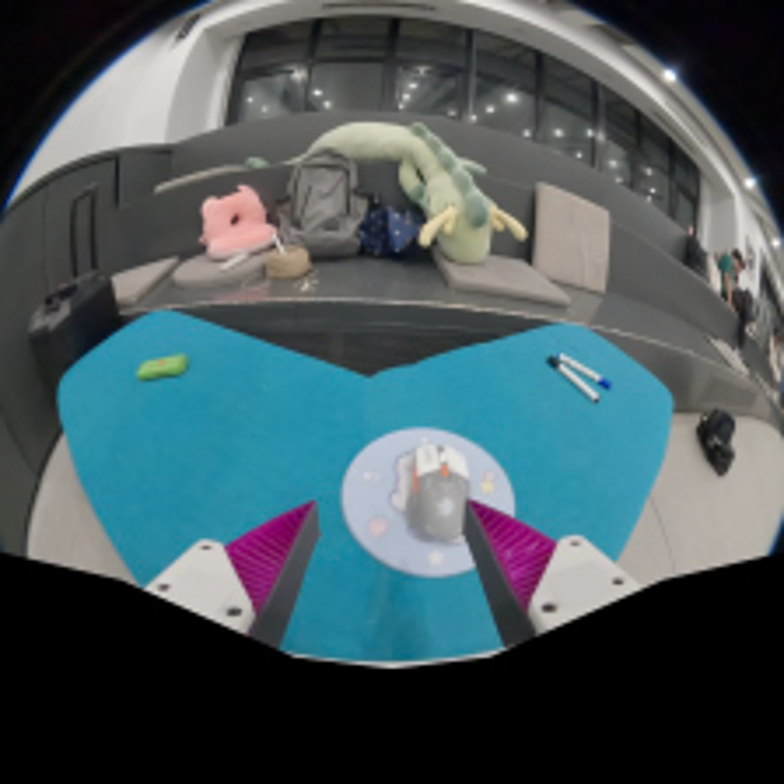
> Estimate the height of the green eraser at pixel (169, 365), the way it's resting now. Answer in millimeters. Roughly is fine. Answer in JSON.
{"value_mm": 24}
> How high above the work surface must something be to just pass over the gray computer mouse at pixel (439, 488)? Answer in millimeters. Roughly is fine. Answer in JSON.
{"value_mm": 43}
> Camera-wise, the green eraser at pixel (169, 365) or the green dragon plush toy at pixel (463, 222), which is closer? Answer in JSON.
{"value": "green eraser"}
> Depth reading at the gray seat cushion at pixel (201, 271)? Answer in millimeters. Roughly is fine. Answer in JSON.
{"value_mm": 839}
